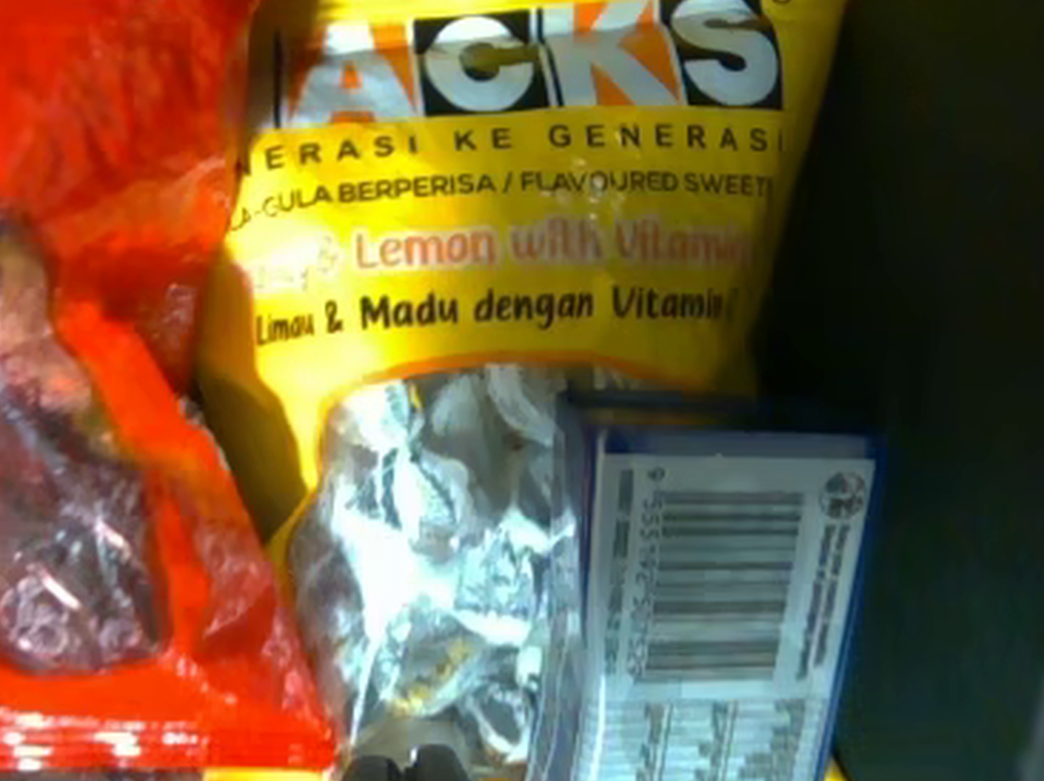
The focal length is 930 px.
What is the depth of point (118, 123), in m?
0.106
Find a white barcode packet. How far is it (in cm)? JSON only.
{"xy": [728, 508], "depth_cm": 11.0}
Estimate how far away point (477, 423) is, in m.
0.131
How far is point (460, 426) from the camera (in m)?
0.131
